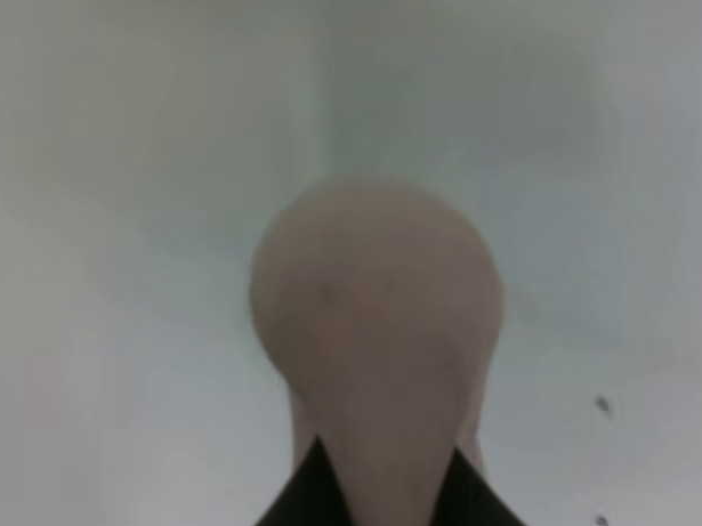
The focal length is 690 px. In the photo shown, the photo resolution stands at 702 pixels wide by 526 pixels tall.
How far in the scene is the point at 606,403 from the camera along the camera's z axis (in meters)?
0.18

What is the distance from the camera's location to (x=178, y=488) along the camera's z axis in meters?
0.19

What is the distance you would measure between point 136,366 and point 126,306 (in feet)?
0.06

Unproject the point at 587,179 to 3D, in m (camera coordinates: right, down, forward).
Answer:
(0.060, -0.021, 0.176)

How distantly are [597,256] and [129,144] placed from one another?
0.405 feet

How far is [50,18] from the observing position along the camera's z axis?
6.93 inches

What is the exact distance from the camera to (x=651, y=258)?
17.9 centimetres

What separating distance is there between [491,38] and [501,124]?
2.1cm

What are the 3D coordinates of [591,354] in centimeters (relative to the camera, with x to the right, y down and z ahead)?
(6.3, 2.4, 18.3)

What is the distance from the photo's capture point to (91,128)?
180 millimetres

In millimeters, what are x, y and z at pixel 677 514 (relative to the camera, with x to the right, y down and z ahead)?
(88, 68, 188)

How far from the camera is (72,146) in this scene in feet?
0.59

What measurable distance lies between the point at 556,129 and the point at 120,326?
12.5 cm

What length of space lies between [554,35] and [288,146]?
2.79 inches

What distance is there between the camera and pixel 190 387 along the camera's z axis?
19.0 cm

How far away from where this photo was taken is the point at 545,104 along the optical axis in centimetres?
17.4

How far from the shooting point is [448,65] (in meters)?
0.17

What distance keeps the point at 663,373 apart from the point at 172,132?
14.2 cm
